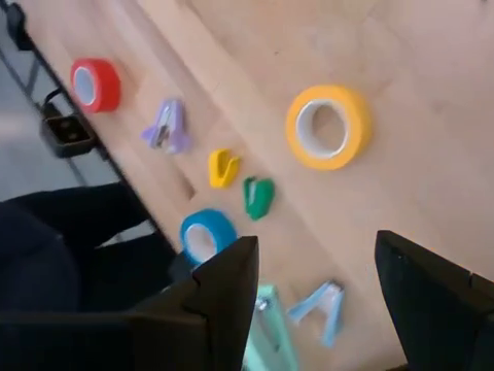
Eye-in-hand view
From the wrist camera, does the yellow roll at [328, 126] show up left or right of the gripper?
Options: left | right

right

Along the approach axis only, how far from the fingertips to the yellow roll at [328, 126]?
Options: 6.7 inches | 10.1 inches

6.7 inches

